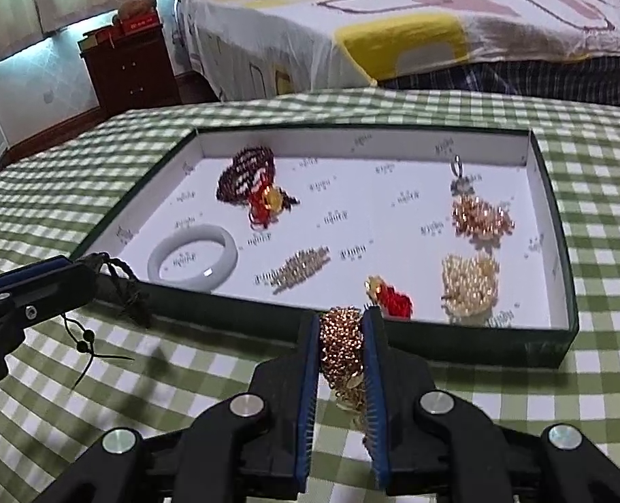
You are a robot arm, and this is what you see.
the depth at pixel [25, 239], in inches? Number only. 14.9
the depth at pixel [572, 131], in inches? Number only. 13.5
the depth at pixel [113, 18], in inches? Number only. 73.0
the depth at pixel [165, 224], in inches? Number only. 13.7
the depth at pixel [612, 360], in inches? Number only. 7.1
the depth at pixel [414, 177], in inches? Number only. 13.3
